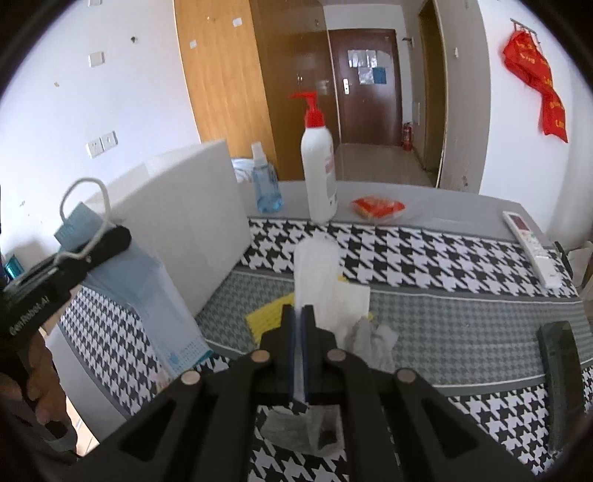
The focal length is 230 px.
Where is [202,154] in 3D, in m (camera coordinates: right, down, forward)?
(-0.102, -0.106, 0.216)

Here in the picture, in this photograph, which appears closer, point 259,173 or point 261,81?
point 259,173

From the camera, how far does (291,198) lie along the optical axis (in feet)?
1.440

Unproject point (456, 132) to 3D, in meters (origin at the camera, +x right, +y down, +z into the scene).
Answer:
(1.185, -0.890, 1.202)

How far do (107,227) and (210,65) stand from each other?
1554 millimetres

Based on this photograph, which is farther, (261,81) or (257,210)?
(261,81)

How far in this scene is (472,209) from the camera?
0.336 m

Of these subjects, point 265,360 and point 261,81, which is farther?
point 261,81

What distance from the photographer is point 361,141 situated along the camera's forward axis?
131.09 inches

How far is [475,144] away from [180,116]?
189.2cm

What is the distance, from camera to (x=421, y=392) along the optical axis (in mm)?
54

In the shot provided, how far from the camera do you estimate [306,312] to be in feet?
0.362

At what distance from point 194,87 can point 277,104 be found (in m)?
0.609

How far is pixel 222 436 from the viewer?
0.134 ft

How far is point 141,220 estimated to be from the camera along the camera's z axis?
0.532ft

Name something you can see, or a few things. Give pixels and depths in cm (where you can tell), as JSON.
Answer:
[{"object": "yellow foam net", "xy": [265, 315]}, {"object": "houndstooth table mat", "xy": [426, 255], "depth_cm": 26.8}, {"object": "white folded tissue", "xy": [315, 274]}]

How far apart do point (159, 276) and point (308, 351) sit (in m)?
0.136

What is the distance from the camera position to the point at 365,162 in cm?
263.2
